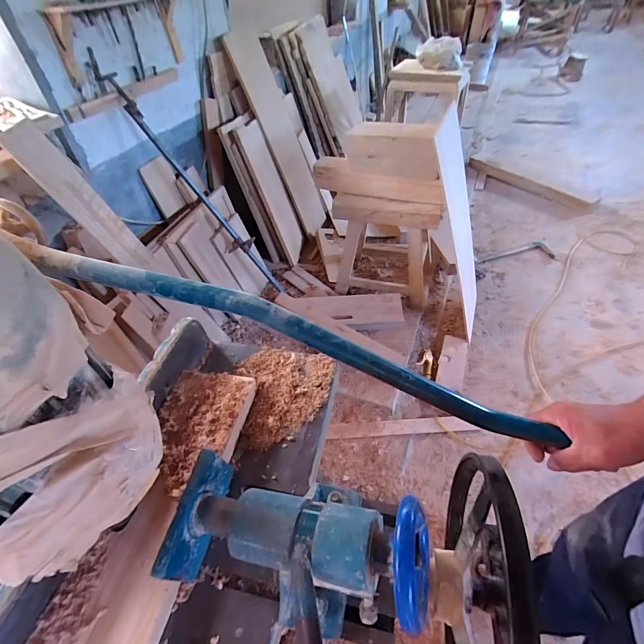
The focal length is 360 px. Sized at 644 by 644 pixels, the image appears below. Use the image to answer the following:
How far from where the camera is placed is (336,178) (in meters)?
1.486

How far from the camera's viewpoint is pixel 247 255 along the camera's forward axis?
1.683m

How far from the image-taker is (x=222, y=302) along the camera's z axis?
0.374 metres

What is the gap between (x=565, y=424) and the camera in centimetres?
39.8

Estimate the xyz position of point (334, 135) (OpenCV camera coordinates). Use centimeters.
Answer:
(8.0, -117.5, 225.1)

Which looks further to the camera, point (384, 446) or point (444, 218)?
point (444, 218)

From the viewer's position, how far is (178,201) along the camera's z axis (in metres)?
1.563

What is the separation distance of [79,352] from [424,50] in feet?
7.588

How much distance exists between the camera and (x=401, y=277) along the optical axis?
1957mm

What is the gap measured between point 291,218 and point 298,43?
3.019 feet

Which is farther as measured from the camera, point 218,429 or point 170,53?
point 170,53

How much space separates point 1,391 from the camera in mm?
176

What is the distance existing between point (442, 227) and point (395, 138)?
0.654 m

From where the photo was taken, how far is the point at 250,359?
1.879 feet

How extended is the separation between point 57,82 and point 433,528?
71.07 inches

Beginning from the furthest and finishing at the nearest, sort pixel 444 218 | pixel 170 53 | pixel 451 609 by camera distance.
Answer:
pixel 444 218 → pixel 170 53 → pixel 451 609

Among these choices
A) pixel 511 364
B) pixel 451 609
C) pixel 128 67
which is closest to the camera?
pixel 451 609

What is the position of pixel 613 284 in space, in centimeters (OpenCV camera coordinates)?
(151.5, -19.6, 184.8)

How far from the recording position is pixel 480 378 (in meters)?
1.556

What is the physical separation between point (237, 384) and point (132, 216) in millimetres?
1229

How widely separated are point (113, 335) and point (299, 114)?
5.585 feet

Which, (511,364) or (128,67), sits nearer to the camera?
(128,67)

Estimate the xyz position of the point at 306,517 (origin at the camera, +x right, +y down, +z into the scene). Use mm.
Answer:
(-14, 179, 325)
